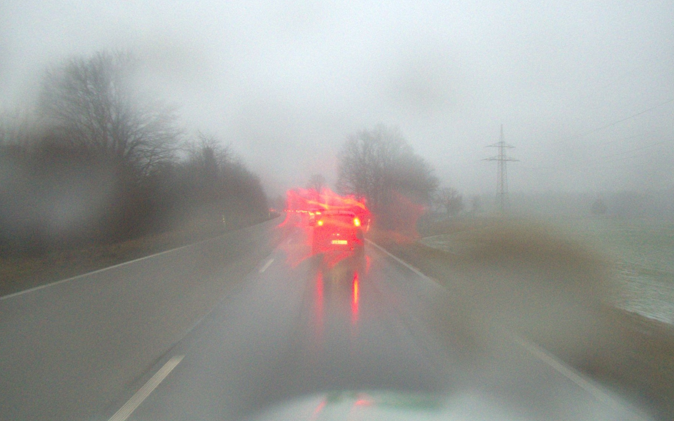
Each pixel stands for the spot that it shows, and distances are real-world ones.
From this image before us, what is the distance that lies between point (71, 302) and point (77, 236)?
1637 centimetres

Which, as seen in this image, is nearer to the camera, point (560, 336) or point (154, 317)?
point (560, 336)

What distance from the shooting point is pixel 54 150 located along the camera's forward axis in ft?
97.1

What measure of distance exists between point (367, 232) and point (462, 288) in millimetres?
6772

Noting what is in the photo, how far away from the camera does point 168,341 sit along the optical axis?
6815 millimetres

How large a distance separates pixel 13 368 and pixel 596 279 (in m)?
36.9

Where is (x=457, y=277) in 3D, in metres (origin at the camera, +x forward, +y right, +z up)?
(13.21, 2.65, -1.41)

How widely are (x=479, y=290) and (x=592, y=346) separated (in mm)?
4467

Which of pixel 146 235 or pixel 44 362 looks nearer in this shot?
pixel 44 362

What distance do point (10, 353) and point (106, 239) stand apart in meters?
22.9

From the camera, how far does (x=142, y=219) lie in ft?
114

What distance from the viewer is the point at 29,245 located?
67.5ft

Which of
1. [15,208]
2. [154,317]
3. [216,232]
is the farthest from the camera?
[216,232]

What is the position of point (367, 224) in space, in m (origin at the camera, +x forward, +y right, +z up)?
(18.18, 0.93, -0.40)

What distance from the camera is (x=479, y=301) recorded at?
10.1m

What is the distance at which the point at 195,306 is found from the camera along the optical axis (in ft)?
30.7

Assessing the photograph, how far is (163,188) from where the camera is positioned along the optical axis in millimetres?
40916

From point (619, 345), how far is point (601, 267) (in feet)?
140

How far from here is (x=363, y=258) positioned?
59.5ft

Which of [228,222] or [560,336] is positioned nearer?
[560,336]

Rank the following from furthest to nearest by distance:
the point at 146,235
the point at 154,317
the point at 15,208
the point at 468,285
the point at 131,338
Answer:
the point at 146,235
the point at 15,208
the point at 468,285
the point at 154,317
the point at 131,338

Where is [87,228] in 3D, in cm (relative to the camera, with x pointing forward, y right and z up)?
(2610, -1079, -73)

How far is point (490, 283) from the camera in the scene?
12415 mm
